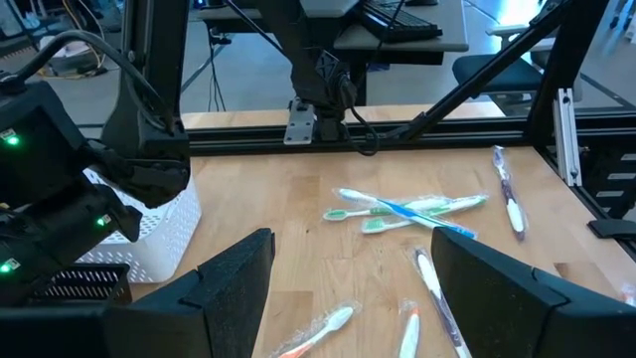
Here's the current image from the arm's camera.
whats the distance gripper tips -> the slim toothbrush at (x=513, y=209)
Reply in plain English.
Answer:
approx 40.9 cm
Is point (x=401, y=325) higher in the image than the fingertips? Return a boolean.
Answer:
False.
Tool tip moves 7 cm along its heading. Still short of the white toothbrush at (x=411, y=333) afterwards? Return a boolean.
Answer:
true
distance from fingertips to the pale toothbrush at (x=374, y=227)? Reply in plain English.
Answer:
About 33.3 cm.
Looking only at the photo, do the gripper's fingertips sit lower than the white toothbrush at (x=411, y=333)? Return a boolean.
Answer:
False.
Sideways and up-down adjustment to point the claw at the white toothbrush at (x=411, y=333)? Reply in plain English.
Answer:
Move 7.9 cm to the right and 19.3 cm down to align with the white toothbrush at (x=411, y=333).
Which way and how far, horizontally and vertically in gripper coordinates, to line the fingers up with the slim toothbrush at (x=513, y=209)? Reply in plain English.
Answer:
To line the gripper up with the slim toothbrush at (x=513, y=209) in its own frame, it should move 24.9 cm to the right and 12.7 cm down.
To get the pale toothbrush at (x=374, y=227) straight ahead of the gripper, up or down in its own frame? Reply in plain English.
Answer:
In the gripper's frame, the vertical direction toward the pale toothbrush at (x=374, y=227) is down.
